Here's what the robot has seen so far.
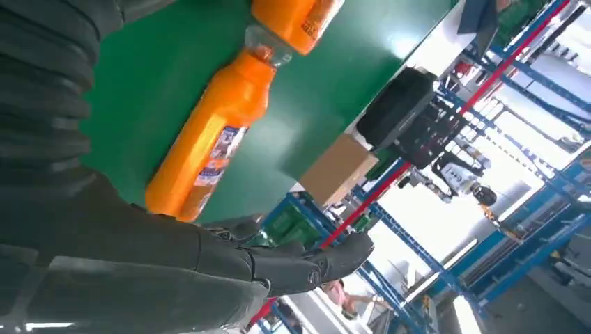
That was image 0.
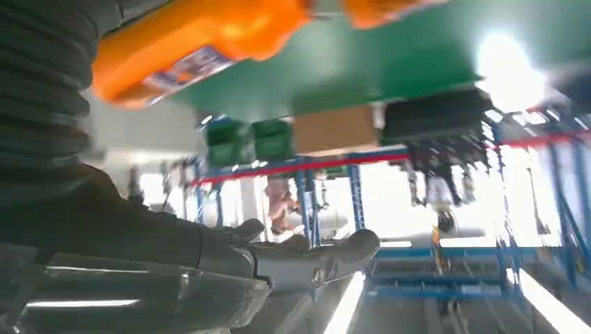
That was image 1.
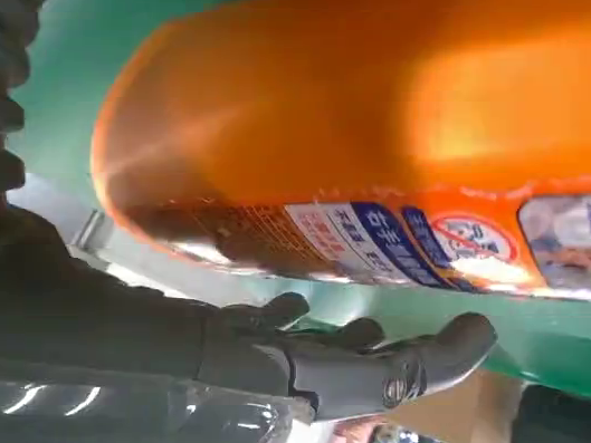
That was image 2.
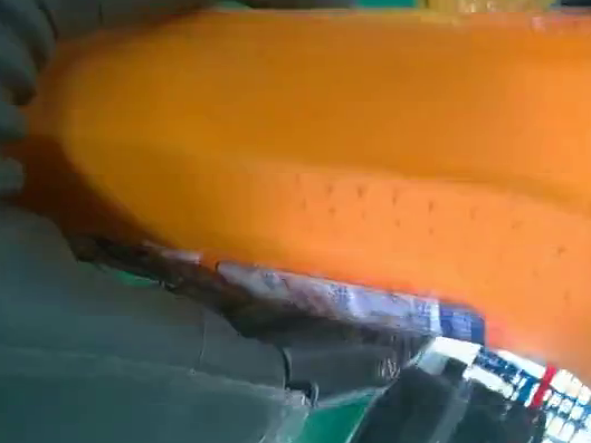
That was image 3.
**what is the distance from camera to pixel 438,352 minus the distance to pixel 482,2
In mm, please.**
Pixel 438,352 is 516 mm farther back.

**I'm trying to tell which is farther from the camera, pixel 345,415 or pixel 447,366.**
The farther one is pixel 447,366.

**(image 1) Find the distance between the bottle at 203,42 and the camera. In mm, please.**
Around 259 mm.

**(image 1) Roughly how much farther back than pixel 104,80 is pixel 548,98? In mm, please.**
I'd say 713 mm.

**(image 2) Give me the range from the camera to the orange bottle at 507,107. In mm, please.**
59 mm or so.

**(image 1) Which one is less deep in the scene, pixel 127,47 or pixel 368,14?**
Pretty sure it's pixel 368,14.

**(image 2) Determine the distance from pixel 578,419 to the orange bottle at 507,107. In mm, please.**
699 mm or so.

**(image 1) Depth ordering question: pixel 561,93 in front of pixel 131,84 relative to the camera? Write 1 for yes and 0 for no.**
0

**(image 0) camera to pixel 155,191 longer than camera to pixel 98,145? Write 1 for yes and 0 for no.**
1

